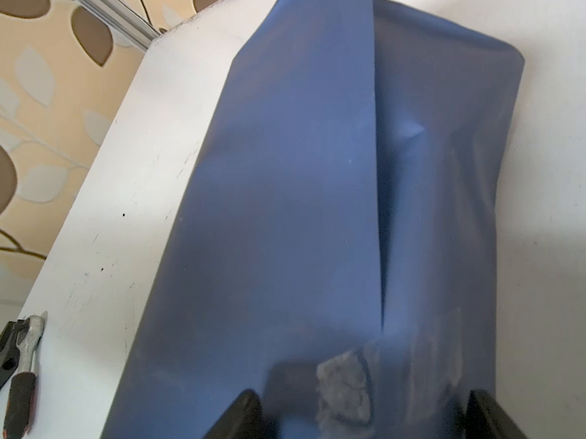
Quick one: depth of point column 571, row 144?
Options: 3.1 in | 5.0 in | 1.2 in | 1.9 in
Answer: 5.0 in
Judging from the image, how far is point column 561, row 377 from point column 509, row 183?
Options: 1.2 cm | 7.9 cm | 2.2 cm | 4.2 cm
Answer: 7.9 cm
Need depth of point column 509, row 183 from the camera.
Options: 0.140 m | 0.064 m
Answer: 0.140 m
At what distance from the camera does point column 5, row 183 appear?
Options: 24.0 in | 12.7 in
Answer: 24.0 in
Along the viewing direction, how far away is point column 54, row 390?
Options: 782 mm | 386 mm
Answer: 386 mm
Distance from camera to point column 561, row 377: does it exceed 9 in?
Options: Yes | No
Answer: No
